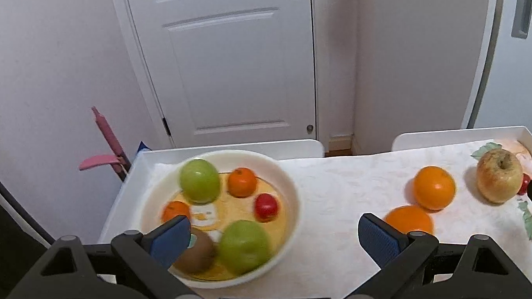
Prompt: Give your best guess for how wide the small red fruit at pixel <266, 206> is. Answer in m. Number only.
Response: 0.027

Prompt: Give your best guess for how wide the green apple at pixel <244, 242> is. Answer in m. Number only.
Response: 0.053

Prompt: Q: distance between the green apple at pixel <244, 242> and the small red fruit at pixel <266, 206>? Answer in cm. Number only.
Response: 6.8

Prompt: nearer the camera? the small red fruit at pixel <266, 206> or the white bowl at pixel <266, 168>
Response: small red fruit

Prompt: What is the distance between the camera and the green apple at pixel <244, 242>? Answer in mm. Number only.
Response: 271

